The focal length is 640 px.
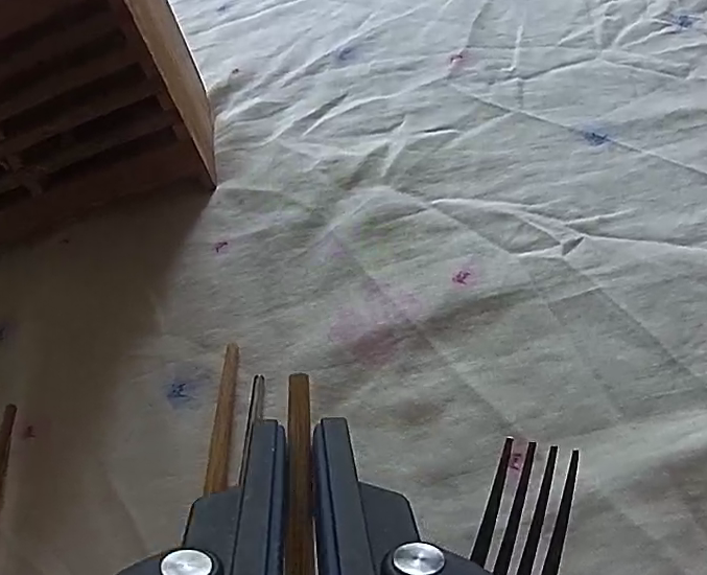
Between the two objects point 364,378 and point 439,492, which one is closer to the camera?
point 439,492

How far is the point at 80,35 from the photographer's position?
0.200 m

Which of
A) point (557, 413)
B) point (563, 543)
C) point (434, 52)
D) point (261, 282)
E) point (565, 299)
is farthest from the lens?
point (434, 52)

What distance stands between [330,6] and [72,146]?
178mm

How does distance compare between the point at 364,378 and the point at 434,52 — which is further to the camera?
the point at 434,52

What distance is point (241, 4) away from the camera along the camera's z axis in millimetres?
371

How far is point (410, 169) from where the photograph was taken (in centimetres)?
23.8

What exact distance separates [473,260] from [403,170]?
0.172 feet

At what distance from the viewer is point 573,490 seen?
149 mm

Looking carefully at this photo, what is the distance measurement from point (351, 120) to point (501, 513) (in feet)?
0.575

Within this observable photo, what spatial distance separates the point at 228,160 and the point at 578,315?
16.3 cm

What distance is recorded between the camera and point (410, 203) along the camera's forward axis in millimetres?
228

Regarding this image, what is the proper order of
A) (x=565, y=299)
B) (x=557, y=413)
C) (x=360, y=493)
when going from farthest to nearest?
(x=565, y=299)
(x=557, y=413)
(x=360, y=493)

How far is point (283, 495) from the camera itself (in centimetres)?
9.7

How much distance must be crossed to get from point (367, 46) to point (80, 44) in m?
0.147

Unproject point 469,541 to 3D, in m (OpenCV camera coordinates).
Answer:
(0.030, 0.063, 0.150)

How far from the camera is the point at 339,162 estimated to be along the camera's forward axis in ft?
0.822

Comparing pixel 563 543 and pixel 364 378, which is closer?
pixel 563 543

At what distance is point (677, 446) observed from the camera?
0.492 feet

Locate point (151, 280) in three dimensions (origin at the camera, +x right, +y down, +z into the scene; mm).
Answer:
(-76, -2, 234)

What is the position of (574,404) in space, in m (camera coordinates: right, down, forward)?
(0.061, 0.032, 0.167)

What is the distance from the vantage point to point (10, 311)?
0.798 ft
